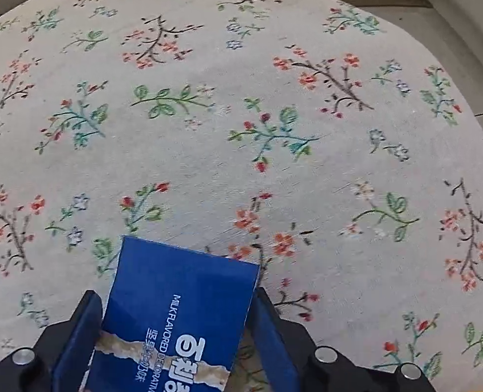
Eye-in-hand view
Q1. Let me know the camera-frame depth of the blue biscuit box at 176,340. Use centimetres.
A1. ~9.9 centimetres

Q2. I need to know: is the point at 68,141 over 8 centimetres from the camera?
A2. yep

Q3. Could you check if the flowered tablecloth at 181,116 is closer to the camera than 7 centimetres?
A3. nope

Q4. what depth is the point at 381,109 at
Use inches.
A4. ~6.0 inches

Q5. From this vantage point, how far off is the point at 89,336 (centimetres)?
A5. ~8.5 centimetres

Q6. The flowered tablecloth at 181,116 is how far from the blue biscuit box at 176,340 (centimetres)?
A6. ~10.9 centimetres

